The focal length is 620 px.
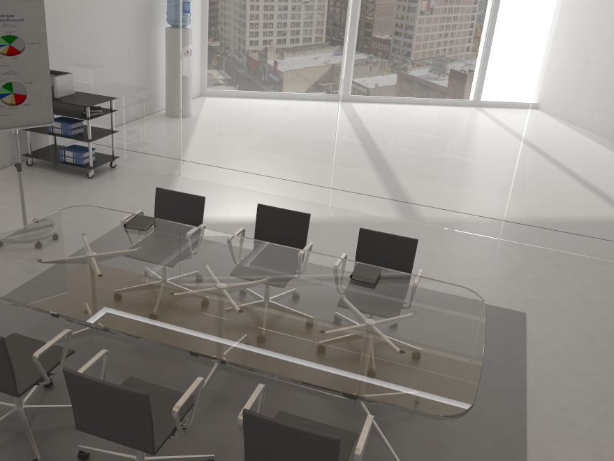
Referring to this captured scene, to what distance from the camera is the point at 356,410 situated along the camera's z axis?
383cm

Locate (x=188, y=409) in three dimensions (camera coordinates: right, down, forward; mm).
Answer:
(-590, 893, 3079)

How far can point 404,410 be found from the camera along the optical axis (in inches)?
110

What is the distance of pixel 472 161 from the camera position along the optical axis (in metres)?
6.34

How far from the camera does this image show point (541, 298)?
5.41 meters

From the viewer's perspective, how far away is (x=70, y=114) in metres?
6.98

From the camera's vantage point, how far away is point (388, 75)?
6.29m

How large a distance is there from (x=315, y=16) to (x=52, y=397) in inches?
174

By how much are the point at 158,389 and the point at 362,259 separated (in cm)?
183

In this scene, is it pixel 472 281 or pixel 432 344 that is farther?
pixel 472 281

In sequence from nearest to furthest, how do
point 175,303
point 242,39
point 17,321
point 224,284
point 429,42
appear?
point 175,303 < point 224,284 < point 17,321 < point 429,42 < point 242,39

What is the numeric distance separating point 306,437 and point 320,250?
3.49m

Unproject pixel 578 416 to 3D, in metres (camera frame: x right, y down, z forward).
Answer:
(1.74, 1.19, 3.97)

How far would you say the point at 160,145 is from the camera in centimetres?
741

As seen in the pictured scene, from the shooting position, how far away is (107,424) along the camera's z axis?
2780 millimetres

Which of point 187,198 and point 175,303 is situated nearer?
point 175,303

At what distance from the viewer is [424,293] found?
3779mm

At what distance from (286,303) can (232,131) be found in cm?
392

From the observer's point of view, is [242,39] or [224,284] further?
[242,39]

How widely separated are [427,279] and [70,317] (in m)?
2.14

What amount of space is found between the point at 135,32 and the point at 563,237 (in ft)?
16.9

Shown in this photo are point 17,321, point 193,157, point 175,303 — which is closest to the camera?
point 175,303

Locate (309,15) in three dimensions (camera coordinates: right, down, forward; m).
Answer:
(0.02, -2.19, 6.32)
